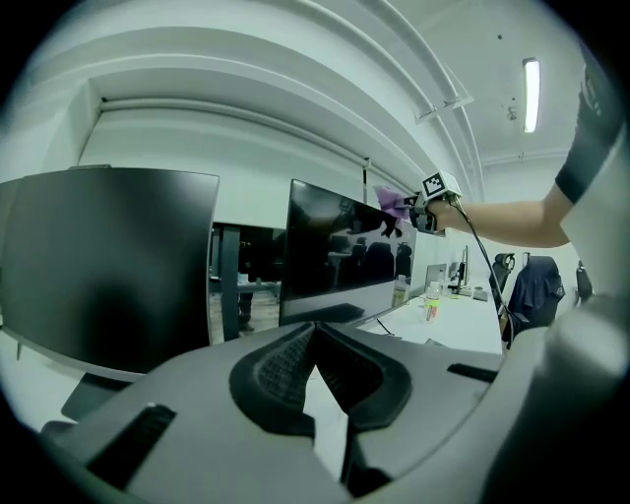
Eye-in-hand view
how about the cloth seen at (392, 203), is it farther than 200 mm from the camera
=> yes
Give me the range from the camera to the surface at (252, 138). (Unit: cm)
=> 62.4 cm
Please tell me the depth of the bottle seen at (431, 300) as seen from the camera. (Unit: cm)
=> 60.0 cm
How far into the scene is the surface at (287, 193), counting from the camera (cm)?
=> 73.7 cm
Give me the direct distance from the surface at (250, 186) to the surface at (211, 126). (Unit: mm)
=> 382 mm
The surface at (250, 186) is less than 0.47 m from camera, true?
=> no
